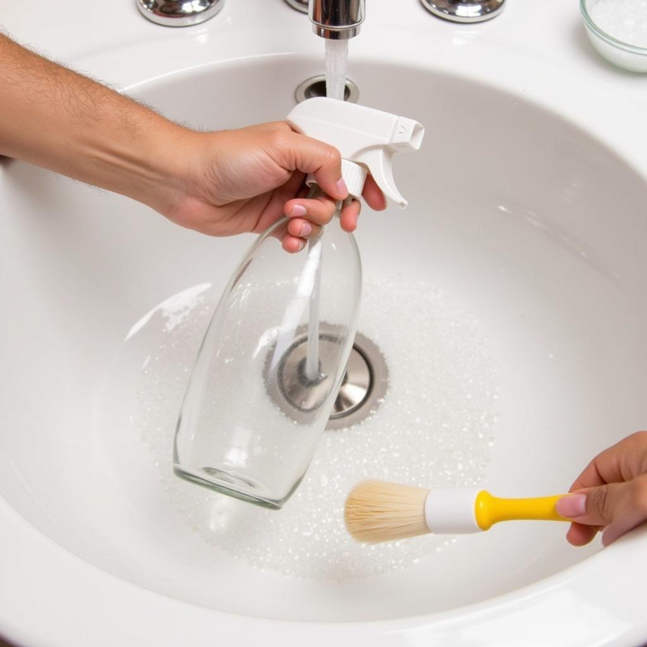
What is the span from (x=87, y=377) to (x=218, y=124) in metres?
0.23

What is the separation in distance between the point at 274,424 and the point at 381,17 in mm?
343

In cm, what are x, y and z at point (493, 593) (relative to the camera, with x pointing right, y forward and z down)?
(10, 43, 16)

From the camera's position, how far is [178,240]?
0.62m

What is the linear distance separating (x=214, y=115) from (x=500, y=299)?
0.28 m

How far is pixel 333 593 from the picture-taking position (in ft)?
1.54

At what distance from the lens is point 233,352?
485mm

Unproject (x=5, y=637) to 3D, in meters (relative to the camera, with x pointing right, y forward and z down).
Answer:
(-0.14, 0.32, 0.14)

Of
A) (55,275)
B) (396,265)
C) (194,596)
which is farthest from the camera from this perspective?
(396,265)

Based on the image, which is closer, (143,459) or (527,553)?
(527,553)

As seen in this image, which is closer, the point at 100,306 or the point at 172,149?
the point at 172,149

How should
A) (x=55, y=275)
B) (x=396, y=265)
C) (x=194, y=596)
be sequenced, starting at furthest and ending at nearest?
1. (x=396, y=265)
2. (x=55, y=275)
3. (x=194, y=596)

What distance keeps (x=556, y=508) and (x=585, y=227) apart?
260 millimetres

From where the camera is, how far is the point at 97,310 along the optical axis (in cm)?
57

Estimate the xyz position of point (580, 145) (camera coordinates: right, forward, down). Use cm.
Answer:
(19, 53, -13)

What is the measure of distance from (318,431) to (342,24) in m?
0.26

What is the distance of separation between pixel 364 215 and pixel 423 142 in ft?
0.27

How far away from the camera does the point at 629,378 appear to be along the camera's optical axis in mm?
498

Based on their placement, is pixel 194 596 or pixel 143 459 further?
pixel 143 459

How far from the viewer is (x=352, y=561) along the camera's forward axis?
492 mm

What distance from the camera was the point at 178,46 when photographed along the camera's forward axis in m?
0.57

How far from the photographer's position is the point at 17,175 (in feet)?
1.61

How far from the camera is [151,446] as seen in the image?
0.55m
